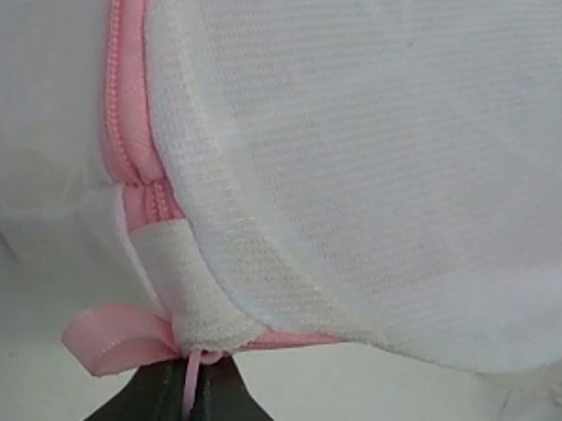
Q: Say the depth of the spot at pixel column 549, row 232. Roughly is fine. Reply in plain English.
A: The camera is separated from the spot at pixel column 549, row 232 by 16 cm.
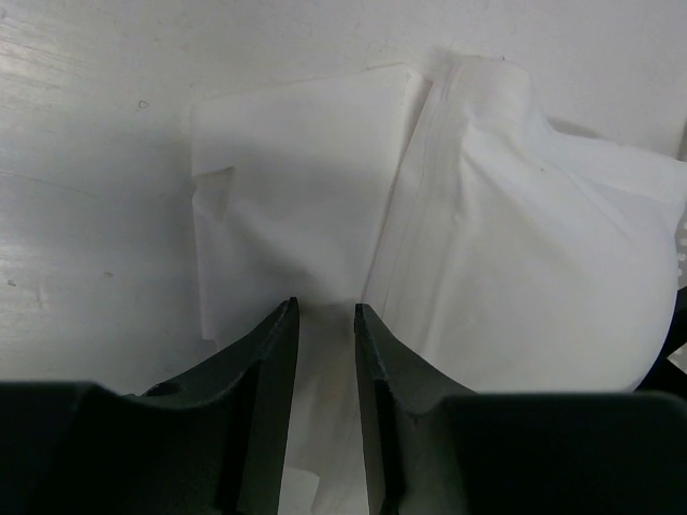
Q: Say the depth of the spot at pixel column 272, row 145. Roughly is fine. Reply in plain English.
A: The camera is separated from the spot at pixel column 272, row 145 by 14 cm.
